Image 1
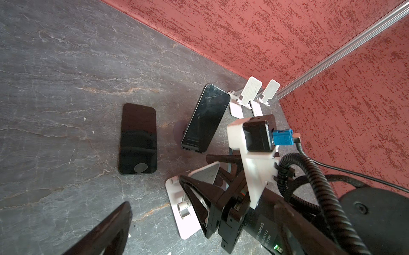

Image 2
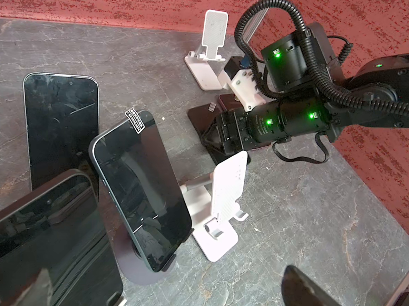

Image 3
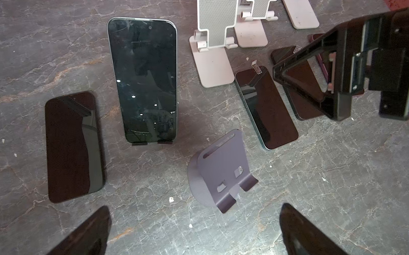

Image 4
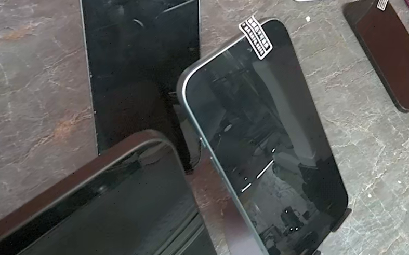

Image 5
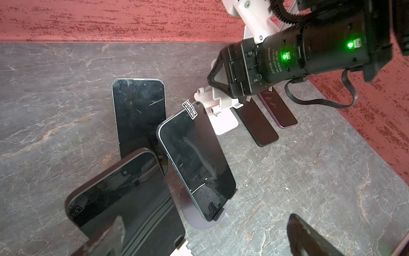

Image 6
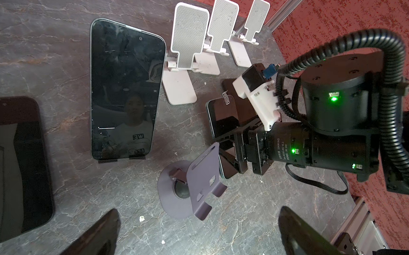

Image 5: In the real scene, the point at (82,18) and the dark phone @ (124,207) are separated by 20 inches, point to point.
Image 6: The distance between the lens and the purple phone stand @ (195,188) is 8 inches.
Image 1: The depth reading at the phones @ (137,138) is 12 inches.
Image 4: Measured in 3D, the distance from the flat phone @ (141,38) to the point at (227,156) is 4 inches.
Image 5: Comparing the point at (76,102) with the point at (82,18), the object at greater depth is the point at (82,18).
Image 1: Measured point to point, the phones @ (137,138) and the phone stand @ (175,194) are 5 inches apart.
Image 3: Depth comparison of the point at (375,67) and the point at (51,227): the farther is the point at (51,227).
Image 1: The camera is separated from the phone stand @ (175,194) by 12 inches.
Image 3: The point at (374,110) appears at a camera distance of 14 inches.
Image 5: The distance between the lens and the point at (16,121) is 12 inches.
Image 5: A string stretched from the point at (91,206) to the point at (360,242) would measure 19 inches.
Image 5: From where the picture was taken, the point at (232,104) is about 14 inches away.
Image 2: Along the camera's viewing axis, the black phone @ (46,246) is 5 inches out.
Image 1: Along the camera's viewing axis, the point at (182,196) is 12 inches out.
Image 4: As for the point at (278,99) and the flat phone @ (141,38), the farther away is the flat phone @ (141,38).
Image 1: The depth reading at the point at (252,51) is 26 inches.
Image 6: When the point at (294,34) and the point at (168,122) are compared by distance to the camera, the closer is the point at (168,122).
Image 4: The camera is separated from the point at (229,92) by 7 inches.
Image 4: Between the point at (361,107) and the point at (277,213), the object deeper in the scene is the point at (361,107).
